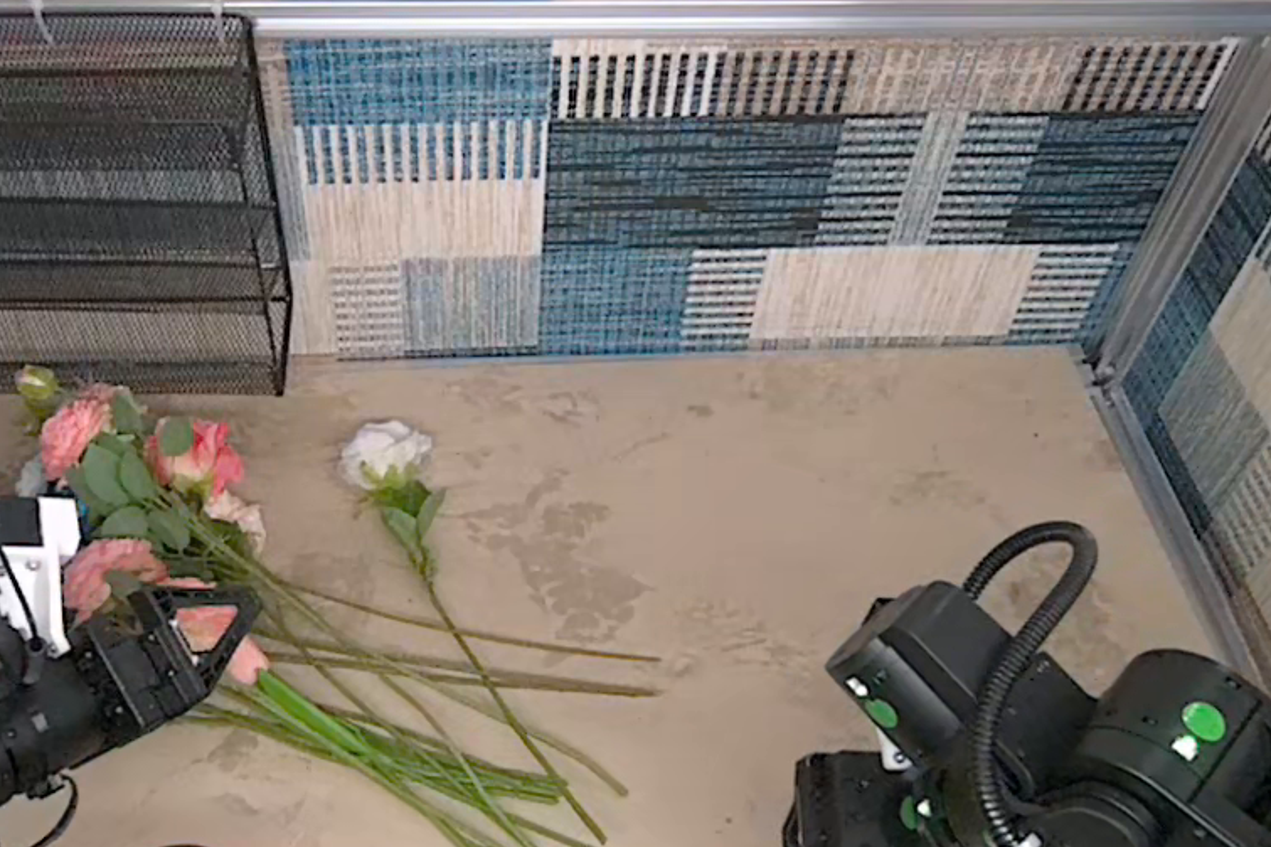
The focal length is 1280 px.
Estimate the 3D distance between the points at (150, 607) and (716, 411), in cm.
70.1
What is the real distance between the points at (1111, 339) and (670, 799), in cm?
68.8
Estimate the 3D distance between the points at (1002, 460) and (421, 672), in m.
0.591
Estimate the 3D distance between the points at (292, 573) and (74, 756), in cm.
42.9
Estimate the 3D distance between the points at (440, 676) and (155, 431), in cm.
30.8
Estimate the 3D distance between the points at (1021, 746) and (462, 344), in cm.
82.5
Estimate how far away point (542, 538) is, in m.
1.107
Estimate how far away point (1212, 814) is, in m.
0.443
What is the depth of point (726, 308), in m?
1.249
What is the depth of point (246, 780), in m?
0.957
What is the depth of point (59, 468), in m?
0.985
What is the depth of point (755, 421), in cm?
122.3
